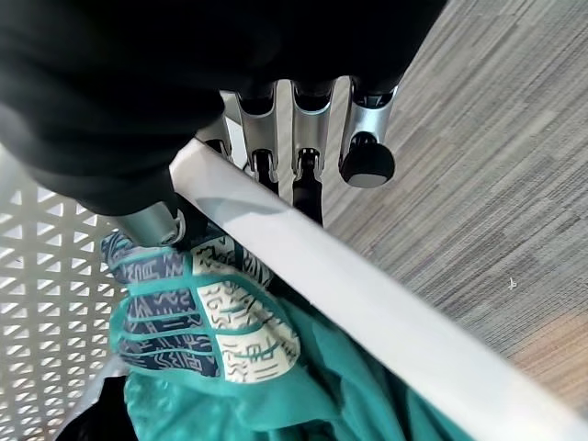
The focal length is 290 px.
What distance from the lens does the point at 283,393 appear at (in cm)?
11.6

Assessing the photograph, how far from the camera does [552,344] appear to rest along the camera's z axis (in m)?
0.58

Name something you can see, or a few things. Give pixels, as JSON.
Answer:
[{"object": "blue-and-cream patterned cloth", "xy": [203, 322]}]

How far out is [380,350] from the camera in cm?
9.0

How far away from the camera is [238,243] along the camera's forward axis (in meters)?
0.11

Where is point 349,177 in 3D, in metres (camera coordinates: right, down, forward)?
(0.029, -0.024, 0.122)

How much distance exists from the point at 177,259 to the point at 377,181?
8.8cm

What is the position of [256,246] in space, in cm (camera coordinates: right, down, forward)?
(-0.9, 0.4, 10.4)

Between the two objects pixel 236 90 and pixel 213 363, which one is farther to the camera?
pixel 213 363

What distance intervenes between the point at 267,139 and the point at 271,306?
7.6cm

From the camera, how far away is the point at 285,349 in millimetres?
118

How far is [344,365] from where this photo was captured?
0.392ft

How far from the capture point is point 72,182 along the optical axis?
60 millimetres

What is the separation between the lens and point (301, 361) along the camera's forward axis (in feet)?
0.40

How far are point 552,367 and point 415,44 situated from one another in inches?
30.02

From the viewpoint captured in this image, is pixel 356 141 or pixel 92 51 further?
pixel 356 141

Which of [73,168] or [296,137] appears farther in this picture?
[296,137]

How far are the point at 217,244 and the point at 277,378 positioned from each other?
59mm
